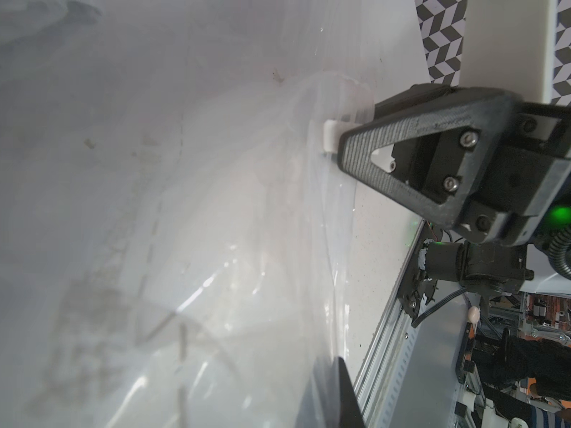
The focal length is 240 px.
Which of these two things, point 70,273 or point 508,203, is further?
point 70,273

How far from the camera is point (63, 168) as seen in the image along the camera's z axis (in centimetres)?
12.9

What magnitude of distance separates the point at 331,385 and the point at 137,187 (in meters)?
0.14

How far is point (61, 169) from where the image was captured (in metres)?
0.13

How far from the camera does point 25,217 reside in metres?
0.12

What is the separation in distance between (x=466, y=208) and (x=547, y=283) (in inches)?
11.52

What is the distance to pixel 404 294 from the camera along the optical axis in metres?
0.37

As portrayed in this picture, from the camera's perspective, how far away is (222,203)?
167 mm

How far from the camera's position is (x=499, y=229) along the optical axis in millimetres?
109

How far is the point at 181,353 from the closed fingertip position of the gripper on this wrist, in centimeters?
9.9

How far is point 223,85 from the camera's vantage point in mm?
178

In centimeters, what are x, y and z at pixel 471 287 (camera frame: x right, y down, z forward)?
(28.3, 10.4, 33.2)

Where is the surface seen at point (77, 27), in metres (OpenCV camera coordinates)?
(-0.102, -0.086, 0.133)

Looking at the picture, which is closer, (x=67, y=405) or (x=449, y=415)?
(x=67, y=405)

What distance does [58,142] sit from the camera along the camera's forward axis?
0.419ft

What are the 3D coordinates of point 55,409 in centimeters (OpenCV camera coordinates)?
(-10.9, 8.8, 12.4)

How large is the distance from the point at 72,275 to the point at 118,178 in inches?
1.97

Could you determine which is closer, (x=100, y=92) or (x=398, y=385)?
(x=100, y=92)

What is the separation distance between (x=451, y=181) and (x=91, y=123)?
0.19m

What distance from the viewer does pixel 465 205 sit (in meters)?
0.12

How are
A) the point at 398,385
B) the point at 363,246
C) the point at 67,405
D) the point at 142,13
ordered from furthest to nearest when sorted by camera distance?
the point at 398,385
the point at 363,246
the point at 142,13
the point at 67,405

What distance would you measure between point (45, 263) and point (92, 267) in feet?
0.06

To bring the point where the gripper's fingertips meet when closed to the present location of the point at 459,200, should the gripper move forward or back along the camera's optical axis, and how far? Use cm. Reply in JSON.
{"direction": "forward", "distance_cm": 2.3}

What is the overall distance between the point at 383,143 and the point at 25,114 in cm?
16.2

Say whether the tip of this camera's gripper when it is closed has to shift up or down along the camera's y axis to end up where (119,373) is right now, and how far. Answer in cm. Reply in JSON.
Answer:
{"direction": "down", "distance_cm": 2.8}

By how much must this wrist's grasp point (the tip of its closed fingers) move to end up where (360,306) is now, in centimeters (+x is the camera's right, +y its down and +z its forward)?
(9.1, 6.1, 21.3)

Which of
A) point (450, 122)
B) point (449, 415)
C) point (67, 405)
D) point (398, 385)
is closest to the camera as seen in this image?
point (450, 122)
